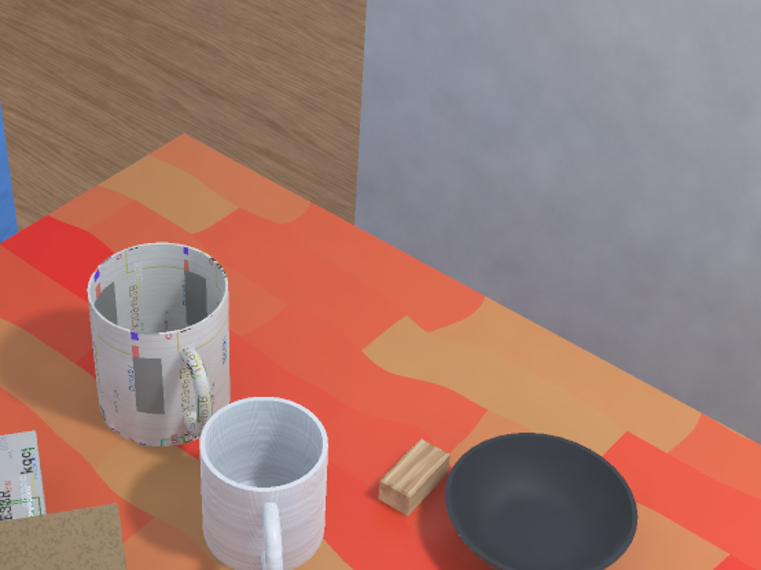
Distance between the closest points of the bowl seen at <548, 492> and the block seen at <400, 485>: 16 mm
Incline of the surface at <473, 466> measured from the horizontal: 61 degrees
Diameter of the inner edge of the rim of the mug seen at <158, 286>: 88 mm
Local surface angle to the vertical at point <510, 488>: 57 degrees
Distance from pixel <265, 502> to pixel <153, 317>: 212 mm
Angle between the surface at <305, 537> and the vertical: 0 degrees
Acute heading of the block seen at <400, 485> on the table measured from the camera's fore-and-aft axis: 32 degrees
